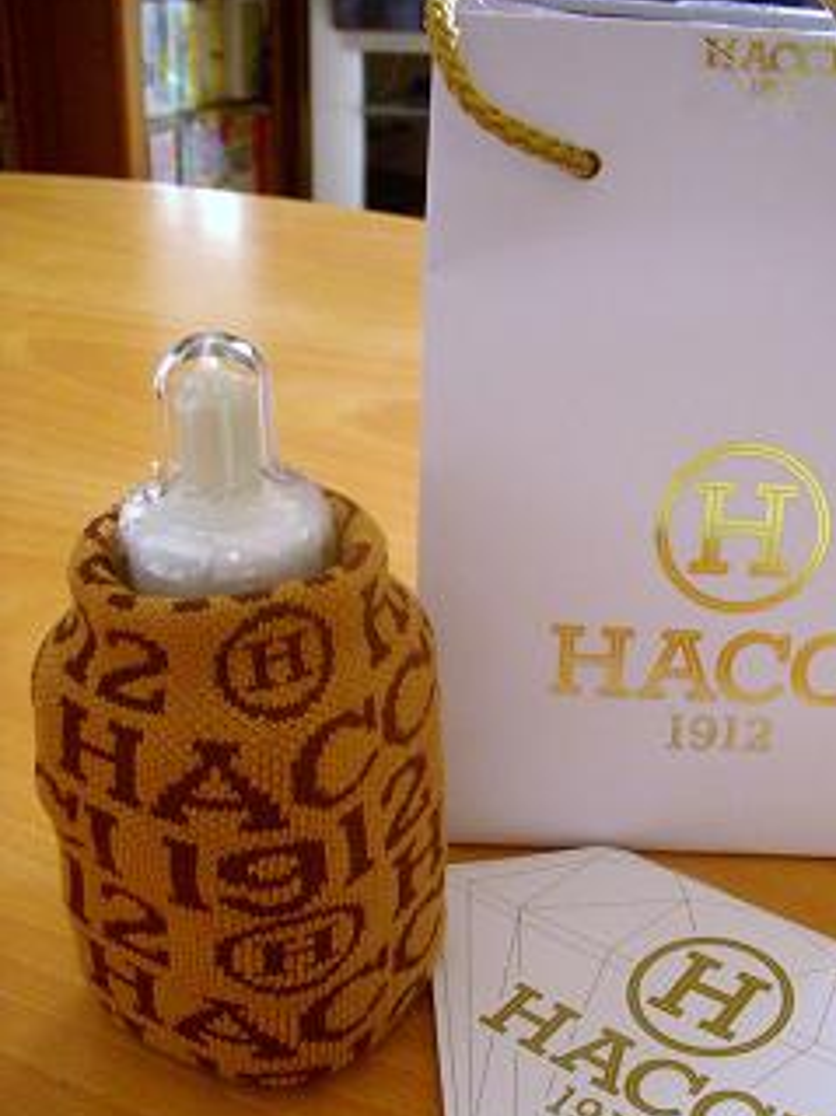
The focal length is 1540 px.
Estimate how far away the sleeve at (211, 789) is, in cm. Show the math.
Edge pixels: (330, 492), (330, 1072)
Actual size ~ 11.0 cm
Size in pixels = 1072 - 492 = 580 px
Depth = focal length * actual size / size in pixels = 1540 * 11.0 / 580 = 29.2 cm
